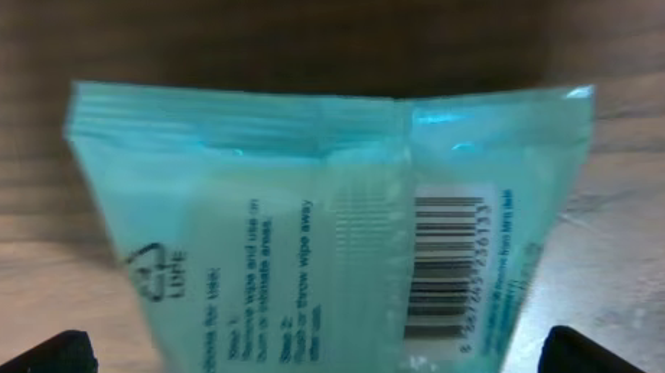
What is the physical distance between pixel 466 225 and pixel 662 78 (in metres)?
0.050

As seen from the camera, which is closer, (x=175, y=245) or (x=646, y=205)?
(x=175, y=245)

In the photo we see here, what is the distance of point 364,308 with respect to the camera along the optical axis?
72 mm

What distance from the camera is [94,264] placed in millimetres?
111

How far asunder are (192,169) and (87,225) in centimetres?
5.1

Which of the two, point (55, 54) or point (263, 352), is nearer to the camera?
point (263, 352)

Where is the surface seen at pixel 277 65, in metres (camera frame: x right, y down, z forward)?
(-0.011, -0.024, 0.091)

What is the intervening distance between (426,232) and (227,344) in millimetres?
35

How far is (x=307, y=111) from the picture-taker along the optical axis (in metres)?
0.076

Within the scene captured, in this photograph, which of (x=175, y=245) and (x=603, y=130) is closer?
(x=175, y=245)

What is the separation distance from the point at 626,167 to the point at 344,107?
2.36 inches

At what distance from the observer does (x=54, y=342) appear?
0.082 meters

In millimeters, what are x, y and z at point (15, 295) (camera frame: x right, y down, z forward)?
(-84, 29, 115)

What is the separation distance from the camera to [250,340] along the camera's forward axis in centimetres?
7.0

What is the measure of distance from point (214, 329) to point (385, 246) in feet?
0.095

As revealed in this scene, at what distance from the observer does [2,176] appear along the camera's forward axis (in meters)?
0.102

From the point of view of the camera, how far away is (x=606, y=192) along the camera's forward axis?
3.91 inches

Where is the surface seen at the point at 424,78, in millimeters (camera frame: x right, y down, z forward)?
(17, -21, 92)

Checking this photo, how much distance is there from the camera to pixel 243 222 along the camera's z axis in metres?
0.070

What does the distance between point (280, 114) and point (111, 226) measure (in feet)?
0.107

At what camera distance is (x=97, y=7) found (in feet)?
0.289
